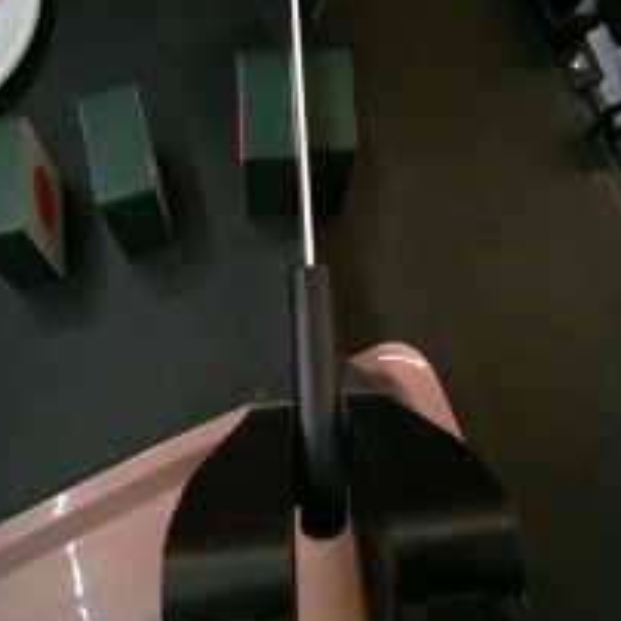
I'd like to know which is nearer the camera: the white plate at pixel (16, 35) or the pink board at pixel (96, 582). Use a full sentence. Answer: Checking the white plate at pixel (16, 35) against the pink board at pixel (96, 582), the one with less depth is the pink board.
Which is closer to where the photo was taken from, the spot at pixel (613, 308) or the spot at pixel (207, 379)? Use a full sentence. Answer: In the depth comparison of the spot at pixel (613, 308) and the spot at pixel (207, 379), the closer one is the spot at pixel (207, 379).
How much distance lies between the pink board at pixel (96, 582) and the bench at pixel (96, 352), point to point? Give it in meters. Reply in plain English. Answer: Straight-line distance, the pink board at pixel (96, 582) to the bench at pixel (96, 352): 0.074 m.
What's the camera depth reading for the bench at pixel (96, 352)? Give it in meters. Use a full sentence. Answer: The distance from the camera to the bench at pixel (96, 352) is 0.217 m.
